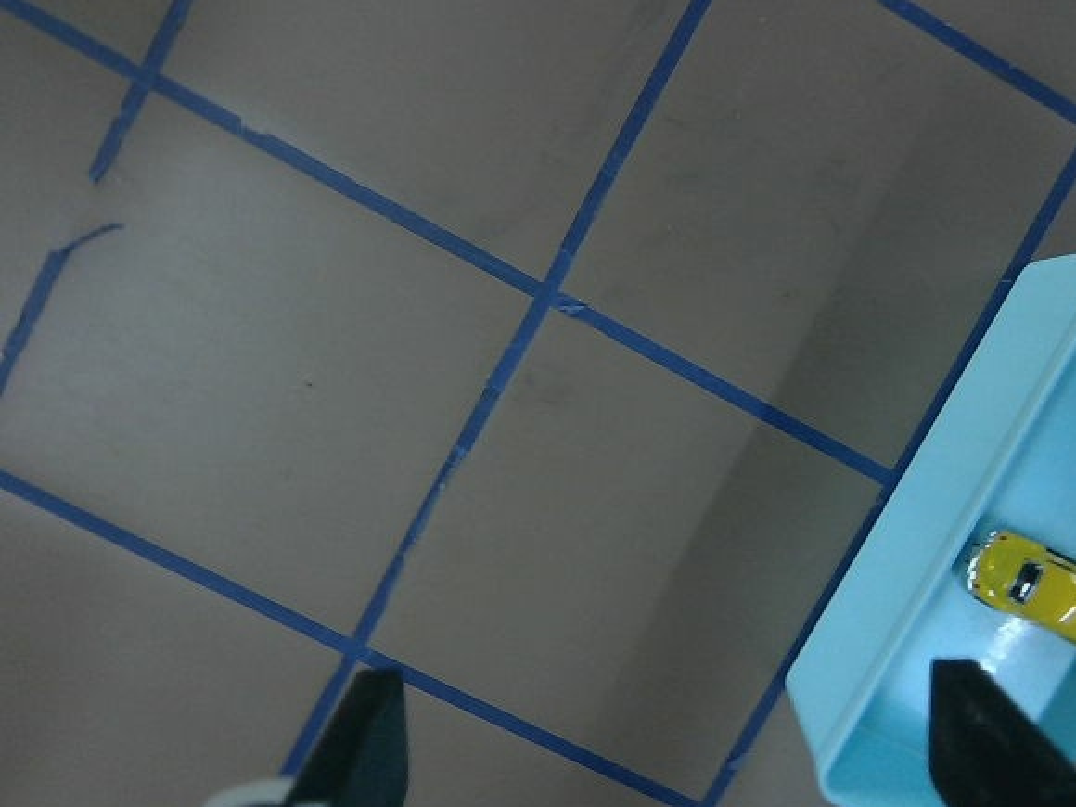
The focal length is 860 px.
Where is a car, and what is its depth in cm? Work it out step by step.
Position in the image: (1015, 574)
Edges: (1035, 621), (1067, 556)
Size in pixels = sqrt((1067 - 1035)^2 + (621 - 556)^2) = 72 px
Physical size ≈ 4.4 cm
Depth = focal length * physical size / size in pixels = 860 * 4.4 / 72 = 52.6 cm
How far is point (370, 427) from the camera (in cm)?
49.6
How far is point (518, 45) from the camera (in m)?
0.475
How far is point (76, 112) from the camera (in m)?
0.465
